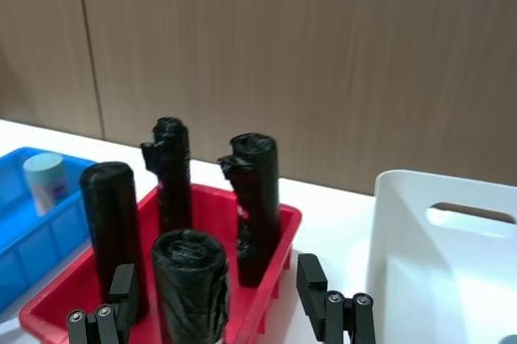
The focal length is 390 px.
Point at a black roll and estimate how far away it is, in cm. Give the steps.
Location: (188, 257)
Edge pixels: (157, 297), (227, 289)
Span in pixels = √((227 − 157)² + (297 − 289)²) = 70 px
Actual span ≈ 4.3 cm
Depth = focal length × actual span / span in pixels = 390 × 4.3 / 70 = 24.0 cm
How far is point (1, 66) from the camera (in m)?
0.82
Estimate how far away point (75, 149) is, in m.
0.75
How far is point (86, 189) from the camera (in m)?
0.32
